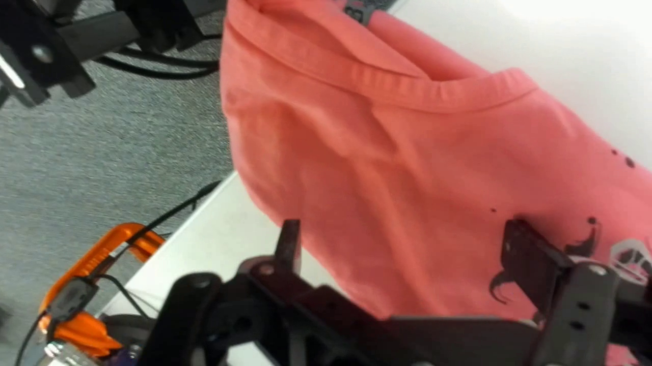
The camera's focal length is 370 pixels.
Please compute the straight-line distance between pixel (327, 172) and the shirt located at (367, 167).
0.019 m
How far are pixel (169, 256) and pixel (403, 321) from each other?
0.264 m
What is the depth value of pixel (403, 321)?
0.095 m
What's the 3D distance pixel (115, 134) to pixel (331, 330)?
1.330 m
